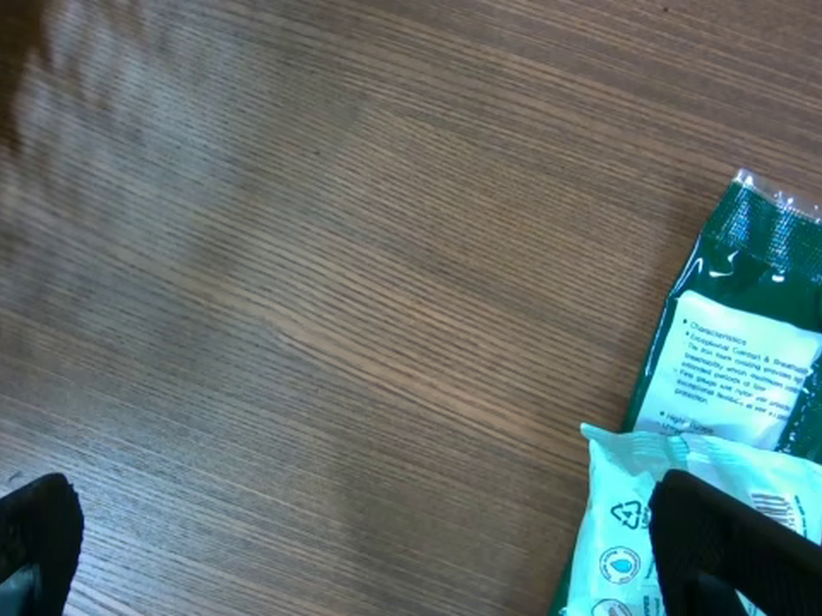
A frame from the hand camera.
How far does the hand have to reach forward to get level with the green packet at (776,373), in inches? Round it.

Around 4 inches forward.

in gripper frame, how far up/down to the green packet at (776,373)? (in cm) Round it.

It's 4 centimetres down.

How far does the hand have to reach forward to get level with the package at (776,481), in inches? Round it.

Around 3 inches forward.

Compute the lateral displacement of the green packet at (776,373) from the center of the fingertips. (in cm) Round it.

Estimate: 15 centimetres to the right.

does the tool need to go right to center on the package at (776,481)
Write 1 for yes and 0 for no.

1

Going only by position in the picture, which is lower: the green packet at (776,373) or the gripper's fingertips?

In the picture, the gripper's fingertips appear lower than the green packet at (776,373).

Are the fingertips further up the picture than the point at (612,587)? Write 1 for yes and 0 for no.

1.

